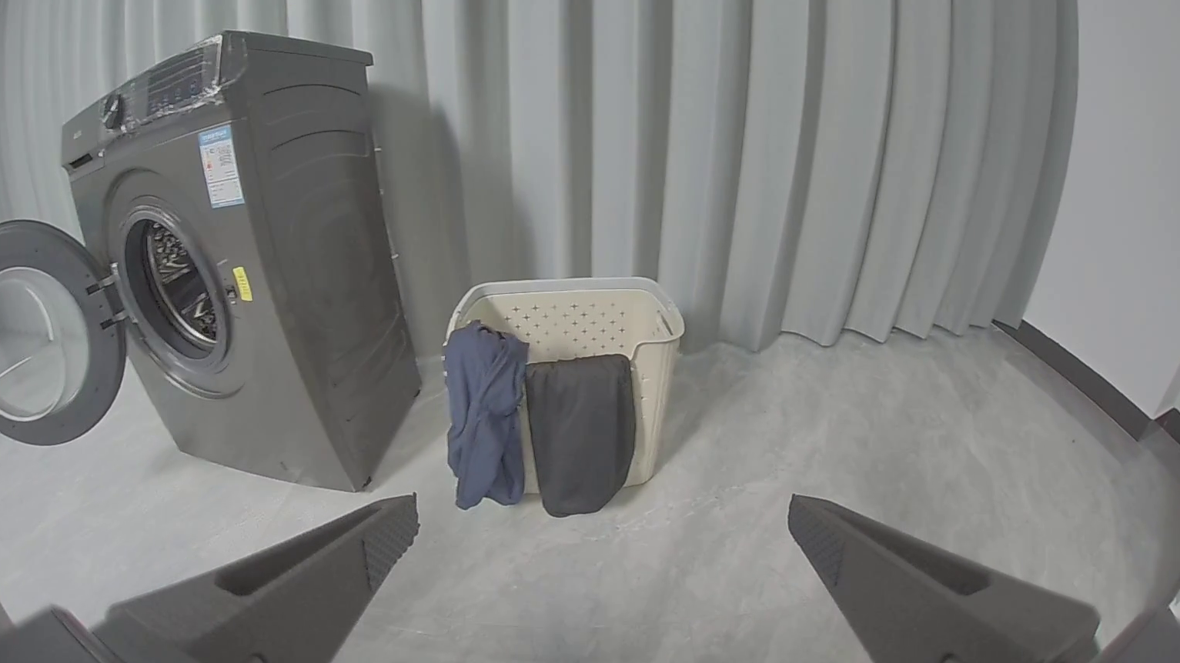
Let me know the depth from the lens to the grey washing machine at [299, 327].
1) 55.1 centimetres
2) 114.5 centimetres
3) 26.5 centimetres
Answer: 1
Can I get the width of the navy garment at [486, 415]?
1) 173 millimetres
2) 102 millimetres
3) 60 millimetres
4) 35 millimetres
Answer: 2
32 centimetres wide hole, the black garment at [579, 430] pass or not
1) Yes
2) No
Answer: 1
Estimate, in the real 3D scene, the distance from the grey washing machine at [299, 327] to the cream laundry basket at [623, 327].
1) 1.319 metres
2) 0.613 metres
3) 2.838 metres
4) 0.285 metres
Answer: 2
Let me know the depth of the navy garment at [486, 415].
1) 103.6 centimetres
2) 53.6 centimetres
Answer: 2
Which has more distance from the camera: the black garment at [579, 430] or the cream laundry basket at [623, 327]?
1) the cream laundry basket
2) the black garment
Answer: 1
